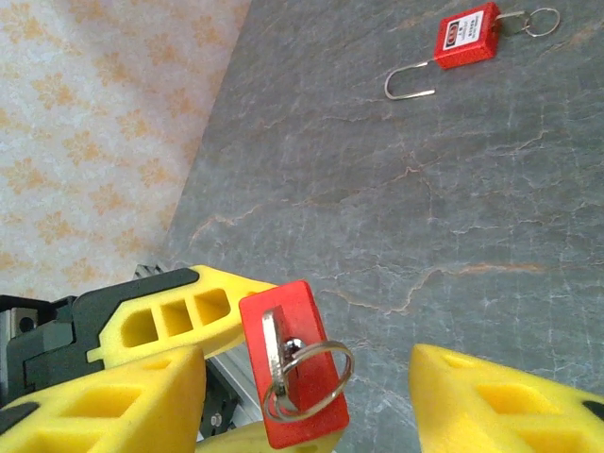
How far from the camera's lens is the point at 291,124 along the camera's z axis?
18.71 inches

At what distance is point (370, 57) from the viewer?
0.401 metres

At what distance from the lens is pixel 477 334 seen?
0.257m

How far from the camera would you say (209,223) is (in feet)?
1.849

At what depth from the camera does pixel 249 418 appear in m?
0.401

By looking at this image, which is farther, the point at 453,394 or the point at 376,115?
the point at 376,115

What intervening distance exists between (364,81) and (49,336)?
0.371 meters

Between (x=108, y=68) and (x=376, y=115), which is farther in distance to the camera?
(x=108, y=68)

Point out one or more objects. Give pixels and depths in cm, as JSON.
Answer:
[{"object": "key", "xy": [272, 347], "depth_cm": 8.6}]

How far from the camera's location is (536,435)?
58 mm

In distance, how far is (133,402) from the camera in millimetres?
64

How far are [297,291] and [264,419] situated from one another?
0.106 ft

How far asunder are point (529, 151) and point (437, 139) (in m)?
0.076

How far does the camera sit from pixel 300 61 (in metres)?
0.494

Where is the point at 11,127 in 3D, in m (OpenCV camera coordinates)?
(-0.442, -0.144, 0.550)

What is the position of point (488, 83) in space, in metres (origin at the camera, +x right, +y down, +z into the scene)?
(0.148, -0.113, 0.296)

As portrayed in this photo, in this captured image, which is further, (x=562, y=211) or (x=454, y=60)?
(x=454, y=60)

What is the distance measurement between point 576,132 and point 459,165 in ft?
0.260
